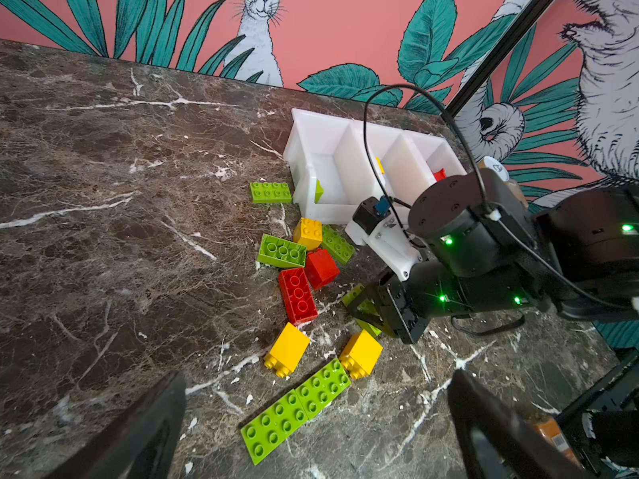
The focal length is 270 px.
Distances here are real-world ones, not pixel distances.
distance pixel x=206, y=70 to pixel x=284, y=93 = 7 inches.
pixel x=97, y=406 ↔ pixel x=401, y=20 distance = 32 inches.
pixel x=401, y=20 observed depth = 24 inches.
pixel x=303, y=426 to pixel x=130, y=357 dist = 7 inches.
depth to pixel x=97, y=214 = 12 inches.
pixel x=206, y=70 z distance from camera = 21 inches.
nearer of pixel x=303, y=426 and pixel x=97, y=406 = Pixel x=97, y=406.
